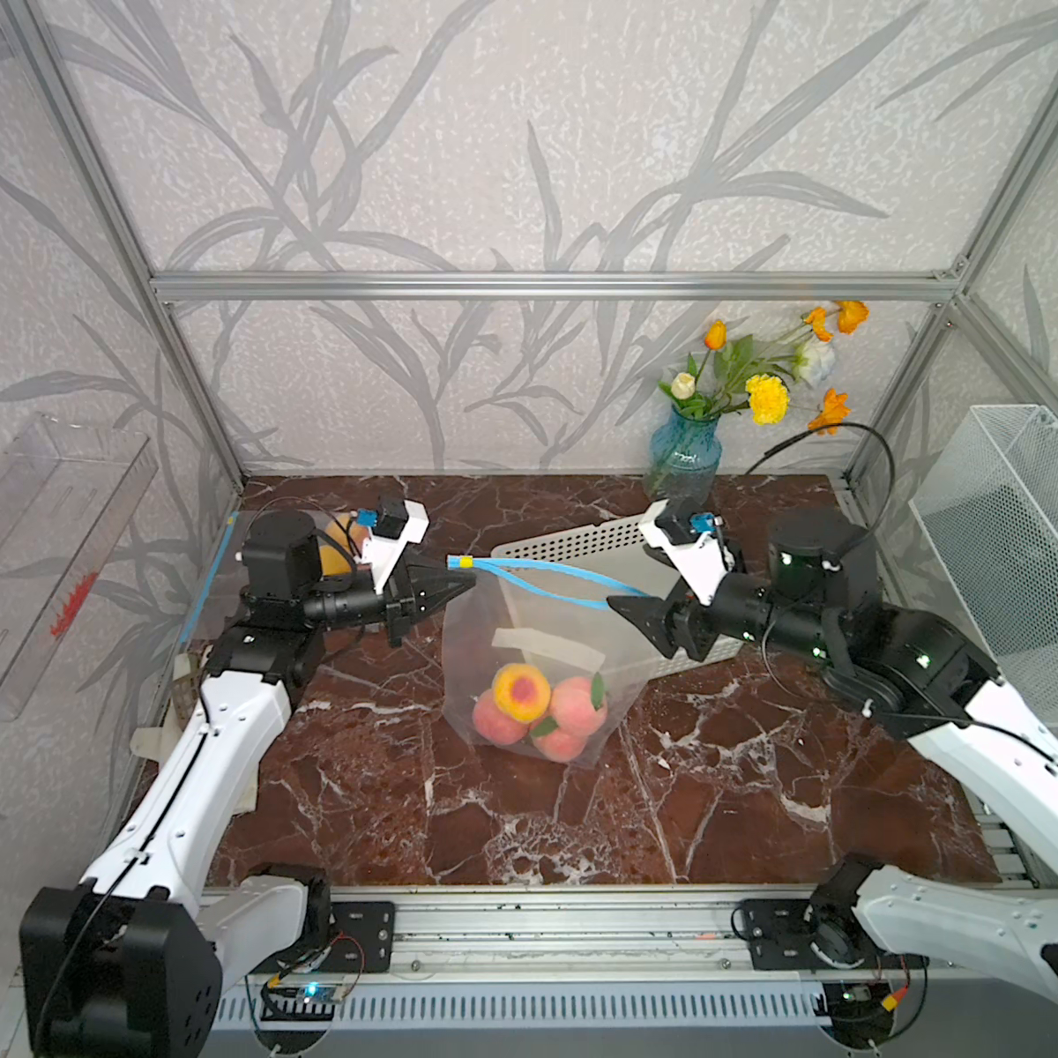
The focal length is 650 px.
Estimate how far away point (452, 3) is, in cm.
73.0
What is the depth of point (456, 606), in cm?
71.0
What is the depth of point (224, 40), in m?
0.749
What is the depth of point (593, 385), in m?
1.138
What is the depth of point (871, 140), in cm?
83.7
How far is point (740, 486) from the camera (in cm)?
122.0
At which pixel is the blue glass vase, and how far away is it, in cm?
(682, 458), 110.2 cm
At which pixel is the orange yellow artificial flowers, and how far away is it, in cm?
(755, 379), 94.6 cm
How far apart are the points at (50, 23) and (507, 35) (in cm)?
51.3
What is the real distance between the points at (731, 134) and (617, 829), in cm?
90.4
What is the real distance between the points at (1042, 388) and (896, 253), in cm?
28.5
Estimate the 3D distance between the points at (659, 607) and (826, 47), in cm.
70.4
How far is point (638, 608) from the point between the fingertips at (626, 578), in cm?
7.3
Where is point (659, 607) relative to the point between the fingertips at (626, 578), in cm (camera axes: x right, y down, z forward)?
1.4, 1.8, -8.7
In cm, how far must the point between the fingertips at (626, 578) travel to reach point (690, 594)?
10.1
